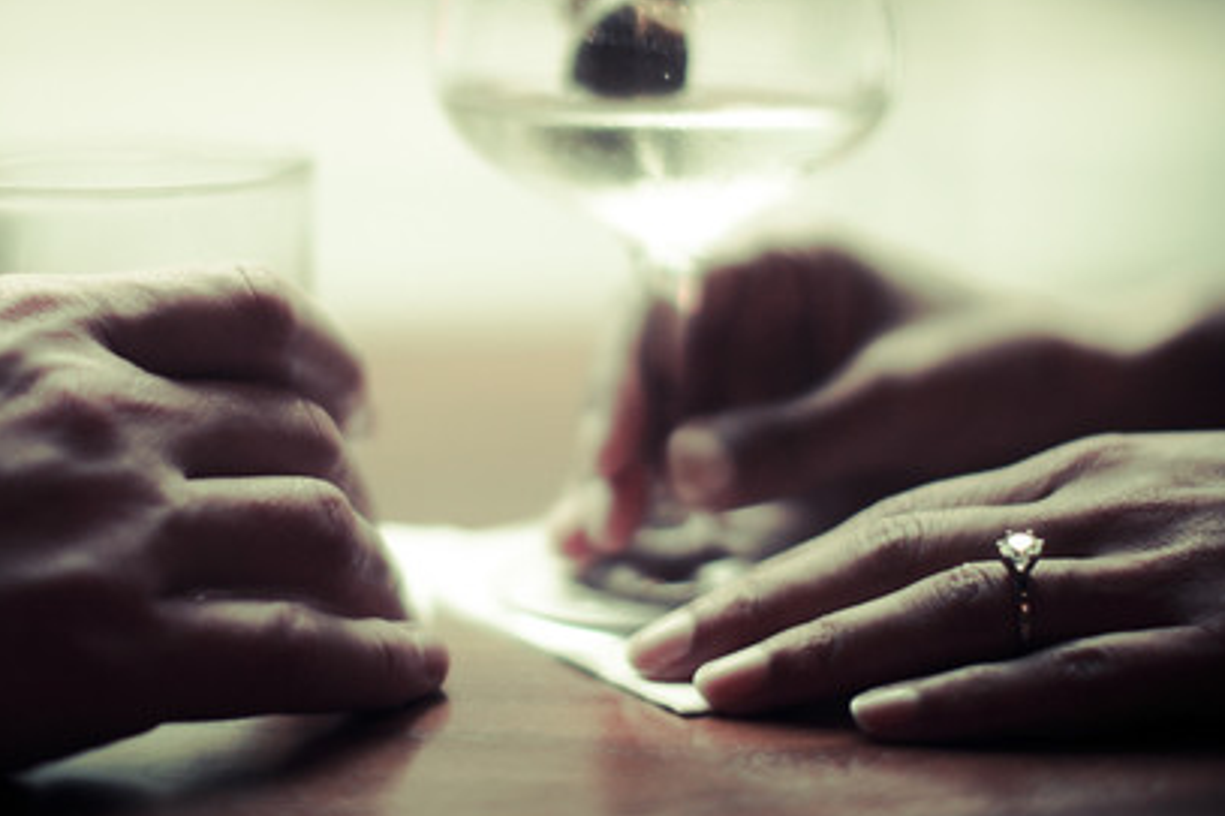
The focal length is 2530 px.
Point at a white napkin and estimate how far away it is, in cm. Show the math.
Position in the image: (522, 597)
Edge pixels: (386, 525), (705, 706)
Apparent size = sqrt((705 - 386)^2 + (706 - 525)^2) = 367 px
Real size: about 7.8 cm
Distance from the camera = focal length * real size / apparent size = 2530 * 7.8 / 367 = 53.8 cm
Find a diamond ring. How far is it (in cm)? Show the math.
Position in the image: (1018, 570)
Edge pixels: (1018, 531), (1024, 648)
Apparent size = sqrt((1024 - 1018)^2 + (648 - 531)^2) = 117 px
Real size: about 2.2 cm
Distance from the camera = focal length * real size / apparent size = 2530 * 2.2 / 117 = 47.6 cm
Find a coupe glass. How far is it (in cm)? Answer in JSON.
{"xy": [663, 133], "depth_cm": 53.0}
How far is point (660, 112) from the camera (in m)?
0.528
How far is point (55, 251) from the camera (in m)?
0.486
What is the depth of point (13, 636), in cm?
43.4
